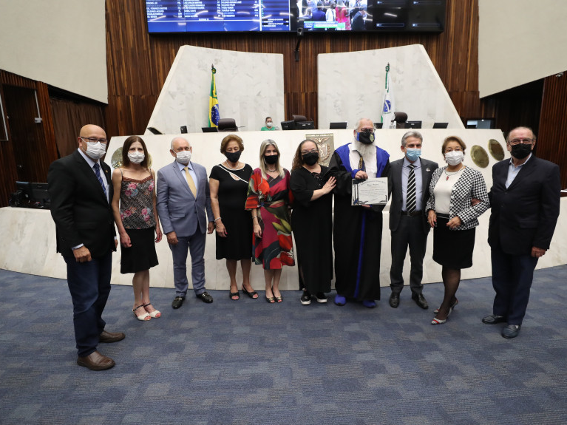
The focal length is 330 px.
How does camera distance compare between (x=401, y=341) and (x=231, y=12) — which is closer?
(x=401, y=341)

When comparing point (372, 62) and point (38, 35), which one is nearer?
point (38, 35)

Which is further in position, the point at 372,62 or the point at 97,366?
the point at 372,62

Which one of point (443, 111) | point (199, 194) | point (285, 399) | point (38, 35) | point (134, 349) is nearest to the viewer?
point (285, 399)

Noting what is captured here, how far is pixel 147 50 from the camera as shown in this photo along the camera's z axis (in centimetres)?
1053

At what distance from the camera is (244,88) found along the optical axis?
991 cm

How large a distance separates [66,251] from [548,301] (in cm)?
398

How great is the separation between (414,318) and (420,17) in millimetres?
10865

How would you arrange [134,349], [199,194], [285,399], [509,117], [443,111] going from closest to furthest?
[285,399] → [134,349] → [199,194] → [443,111] → [509,117]

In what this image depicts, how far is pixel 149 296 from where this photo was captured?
3396 millimetres

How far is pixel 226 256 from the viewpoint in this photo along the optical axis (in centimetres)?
318

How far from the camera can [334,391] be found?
1.91 metres

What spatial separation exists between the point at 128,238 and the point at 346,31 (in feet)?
33.7

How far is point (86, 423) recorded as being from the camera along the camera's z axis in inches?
67.6

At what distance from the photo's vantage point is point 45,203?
4555 mm

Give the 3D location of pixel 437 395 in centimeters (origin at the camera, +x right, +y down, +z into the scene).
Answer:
(87, 103, 185)

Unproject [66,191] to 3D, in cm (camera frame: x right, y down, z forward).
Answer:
(-132, -13, 199)

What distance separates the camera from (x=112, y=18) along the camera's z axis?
10287mm

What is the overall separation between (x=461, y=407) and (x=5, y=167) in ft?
29.5

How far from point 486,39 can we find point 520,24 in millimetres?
1451

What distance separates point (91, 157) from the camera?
215 cm

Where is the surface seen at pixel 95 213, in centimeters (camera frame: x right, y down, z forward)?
(-122, 1, 214)

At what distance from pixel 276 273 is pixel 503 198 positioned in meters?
2.00
